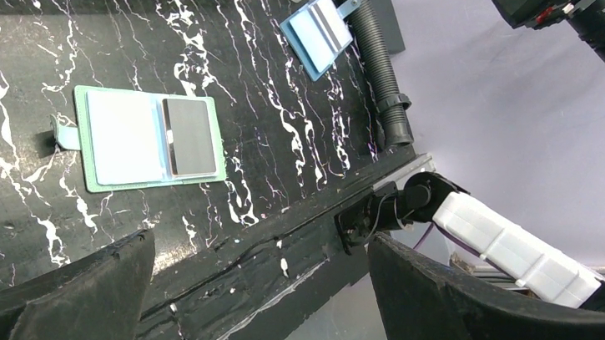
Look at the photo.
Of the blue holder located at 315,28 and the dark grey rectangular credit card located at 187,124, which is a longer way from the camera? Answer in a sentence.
Of the blue holder located at 315,28 and the dark grey rectangular credit card located at 187,124, the one with the larger depth is the blue holder.
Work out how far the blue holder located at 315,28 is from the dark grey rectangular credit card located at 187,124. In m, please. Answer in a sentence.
The real-world distance between the blue holder located at 315,28 and the dark grey rectangular credit card located at 187,124 is approximately 0.318 metres.
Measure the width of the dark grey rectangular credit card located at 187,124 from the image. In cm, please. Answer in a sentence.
The estimated width of the dark grey rectangular credit card located at 187,124 is 5.2 centimetres.
